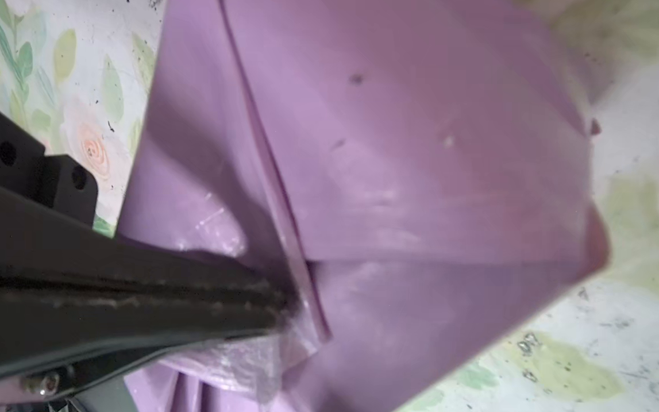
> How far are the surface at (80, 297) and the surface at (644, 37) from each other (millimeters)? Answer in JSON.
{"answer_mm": 183}
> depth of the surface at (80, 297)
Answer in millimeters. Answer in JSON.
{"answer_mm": 64}
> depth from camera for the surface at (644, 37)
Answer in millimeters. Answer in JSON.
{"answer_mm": 154}
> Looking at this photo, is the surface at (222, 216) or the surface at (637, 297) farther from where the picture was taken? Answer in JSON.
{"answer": "surface at (637, 297)"}
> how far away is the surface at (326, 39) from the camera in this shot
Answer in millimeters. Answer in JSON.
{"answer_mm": 64}
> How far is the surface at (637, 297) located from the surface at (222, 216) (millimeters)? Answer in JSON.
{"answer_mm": 173}
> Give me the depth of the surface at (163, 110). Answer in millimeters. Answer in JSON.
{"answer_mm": 83}
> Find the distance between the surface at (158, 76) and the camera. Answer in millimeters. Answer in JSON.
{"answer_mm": 81}
